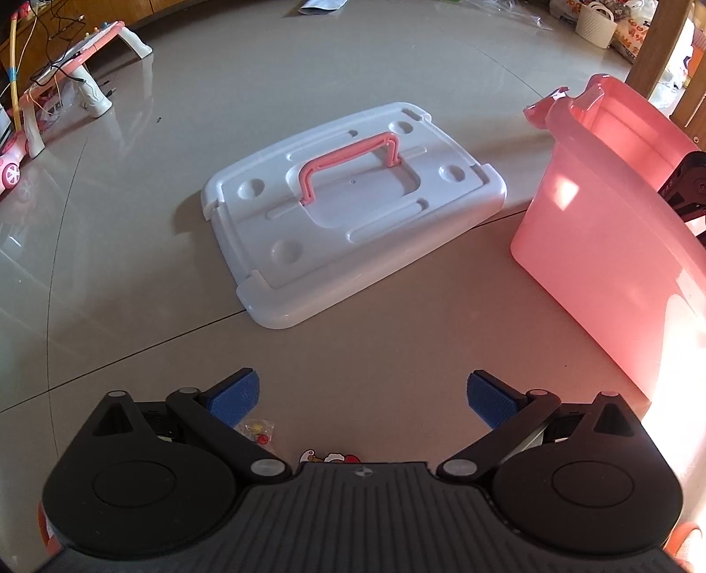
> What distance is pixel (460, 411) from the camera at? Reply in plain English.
About 225 mm.
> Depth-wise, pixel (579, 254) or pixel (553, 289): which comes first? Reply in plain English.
Closer: pixel (579, 254)
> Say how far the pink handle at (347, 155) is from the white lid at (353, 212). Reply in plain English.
They're about 51 mm apart.
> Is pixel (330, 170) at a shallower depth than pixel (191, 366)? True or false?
False.
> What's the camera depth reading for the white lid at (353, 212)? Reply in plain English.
282 mm, roughly.
